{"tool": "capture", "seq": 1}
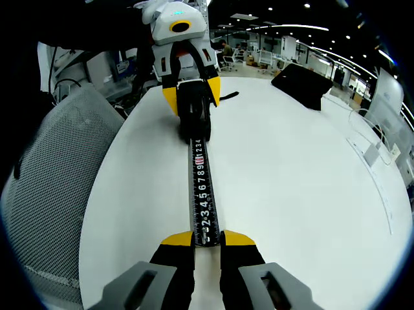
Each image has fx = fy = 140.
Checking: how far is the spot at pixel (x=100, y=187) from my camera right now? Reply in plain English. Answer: I'd estimate 7 in.
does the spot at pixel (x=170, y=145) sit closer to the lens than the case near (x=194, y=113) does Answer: no
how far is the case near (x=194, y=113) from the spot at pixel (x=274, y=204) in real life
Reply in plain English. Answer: Around 6 in.
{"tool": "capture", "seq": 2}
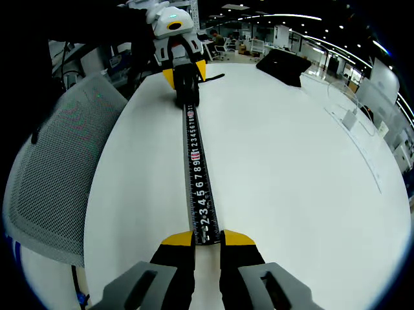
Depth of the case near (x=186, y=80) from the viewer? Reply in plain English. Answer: 9 in.
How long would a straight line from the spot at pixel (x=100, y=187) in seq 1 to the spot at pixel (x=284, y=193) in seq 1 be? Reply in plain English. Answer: Around 11 in, point to point.
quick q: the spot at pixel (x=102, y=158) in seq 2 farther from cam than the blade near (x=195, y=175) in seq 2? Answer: yes
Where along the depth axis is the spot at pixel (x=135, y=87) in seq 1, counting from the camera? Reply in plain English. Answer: I'd say 34 in.
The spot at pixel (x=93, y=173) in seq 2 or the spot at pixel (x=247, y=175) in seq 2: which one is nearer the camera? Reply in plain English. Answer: It's the spot at pixel (x=247, y=175) in seq 2.
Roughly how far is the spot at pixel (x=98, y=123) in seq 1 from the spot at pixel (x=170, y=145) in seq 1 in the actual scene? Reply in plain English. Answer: Around 8 in.
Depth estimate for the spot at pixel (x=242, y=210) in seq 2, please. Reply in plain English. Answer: It's 5 in away.
